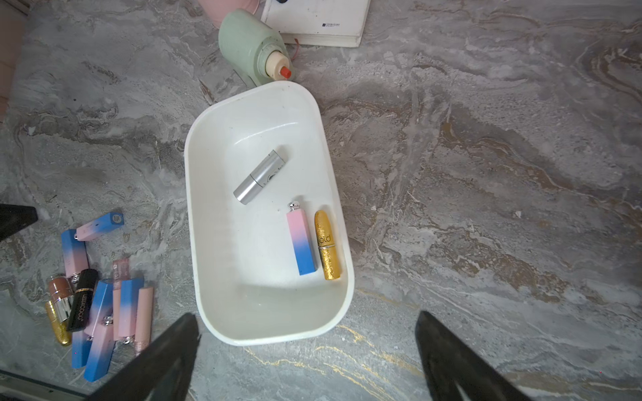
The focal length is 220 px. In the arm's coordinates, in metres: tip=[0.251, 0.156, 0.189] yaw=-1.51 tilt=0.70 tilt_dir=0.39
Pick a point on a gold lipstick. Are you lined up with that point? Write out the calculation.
Gold lipstick: at (322, 223)
Going straight down, the gripper lands at: (343, 283)
Gap right in the picture ≈ -0.029 m
Gap up in the picture ≈ 0.054 m
Picture right, in the arm's axes = (cos(yaw), sin(yaw)) = (cos(-1.51), sin(-1.51)) = (0.061, -0.998)
Picture up, in the arm's axes = (-sin(yaw), cos(yaw)) = (0.998, 0.061)
Move = gap right × picture right + gap up × picture up = -0.029 × (0.061, -0.998) + 0.054 × (0.998, 0.061) = (0.052, 0.032) m
Target = tip + move = (0.251, 0.156) + (0.052, 0.032) = (0.303, 0.188) m
Length of the move = √(0.052² + 0.032²) = 0.061 m
Lined up (within 0.02 m)? 0.061 ≥ 0.02, so no
